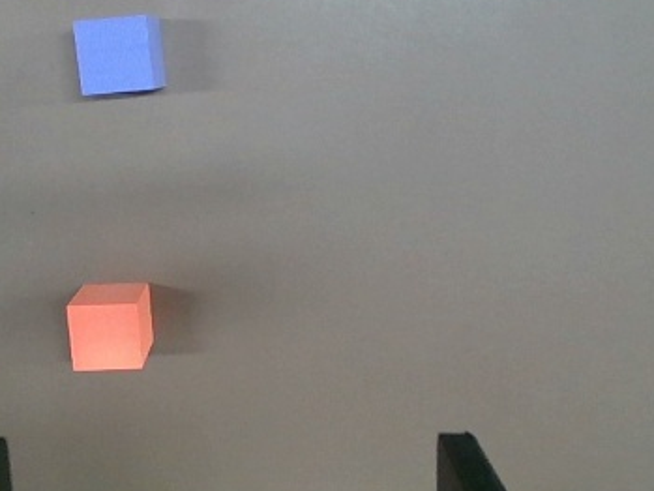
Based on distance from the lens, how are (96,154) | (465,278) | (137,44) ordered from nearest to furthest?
(137,44) < (96,154) < (465,278)

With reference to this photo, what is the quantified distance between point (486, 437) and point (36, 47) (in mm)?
563

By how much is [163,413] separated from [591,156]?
0.471m

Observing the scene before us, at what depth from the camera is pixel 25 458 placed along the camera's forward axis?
727mm

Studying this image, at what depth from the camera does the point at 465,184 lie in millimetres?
667

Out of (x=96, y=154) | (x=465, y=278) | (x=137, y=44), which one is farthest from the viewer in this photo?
(x=465, y=278)

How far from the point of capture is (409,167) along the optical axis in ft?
2.169

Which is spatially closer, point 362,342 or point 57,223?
point 57,223

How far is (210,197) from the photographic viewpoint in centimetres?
66.1

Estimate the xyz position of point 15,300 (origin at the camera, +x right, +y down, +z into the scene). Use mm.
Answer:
(-299, 53, 681)

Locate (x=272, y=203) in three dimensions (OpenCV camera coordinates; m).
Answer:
(-0.051, -0.039, 0.665)

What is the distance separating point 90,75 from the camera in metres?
0.574

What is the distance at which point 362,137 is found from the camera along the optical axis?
652mm

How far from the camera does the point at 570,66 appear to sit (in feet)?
2.106

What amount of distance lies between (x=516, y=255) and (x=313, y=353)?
21.1 cm

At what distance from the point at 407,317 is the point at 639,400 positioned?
241mm

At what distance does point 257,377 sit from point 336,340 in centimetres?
8.5

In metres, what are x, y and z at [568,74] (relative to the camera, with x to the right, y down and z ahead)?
(0.212, -0.152, 0.644)

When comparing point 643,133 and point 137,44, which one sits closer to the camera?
point 137,44

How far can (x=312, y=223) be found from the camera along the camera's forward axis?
0.672 m

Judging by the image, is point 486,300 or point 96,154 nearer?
point 96,154

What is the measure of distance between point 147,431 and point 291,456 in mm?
145

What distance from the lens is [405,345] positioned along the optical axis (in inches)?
27.92
